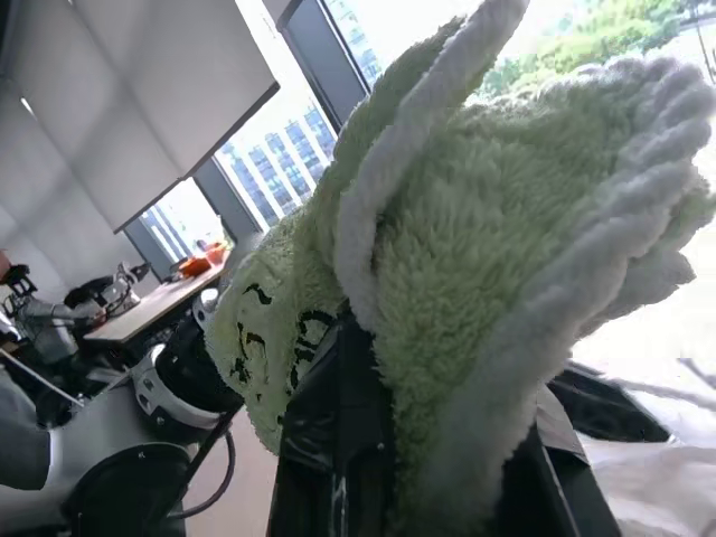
Give a pixel on the fluffy towel, and its distance along the optical axis in mm. -> column 471, row 246, 62 millimetres
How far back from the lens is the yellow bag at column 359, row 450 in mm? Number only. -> yellow bag not found
What distance is point column 333, row 320 from the camera at in mm? Number only. -> 90
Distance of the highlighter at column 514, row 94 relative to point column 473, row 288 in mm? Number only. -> not in view
